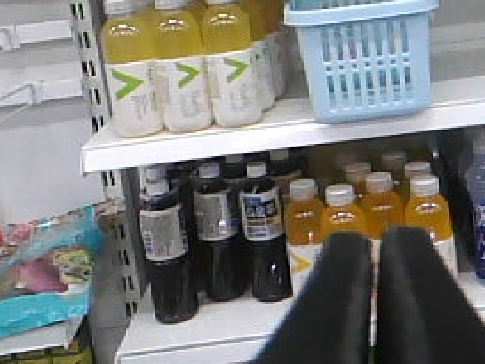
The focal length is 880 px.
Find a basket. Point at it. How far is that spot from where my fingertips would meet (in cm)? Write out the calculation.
Where the fingertips would meet: at (375, 291), depth ≈ 12.0 cm
Basket: at (363, 34), depth ≈ 107.7 cm
Forward = object depth − fingertip depth = 107.7 − 12.0 = 95.7 cm
Right of the fingertips ≈ -1.3 cm
Down from the fingertips ≈ -7.7 cm
Distance = √(forward² + right² + down²) = √(95.7² + (-1.3)² + (-7.7)²) = 96.0 cm
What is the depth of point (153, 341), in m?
1.22
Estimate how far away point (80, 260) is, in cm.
129.1
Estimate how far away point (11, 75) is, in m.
1.44
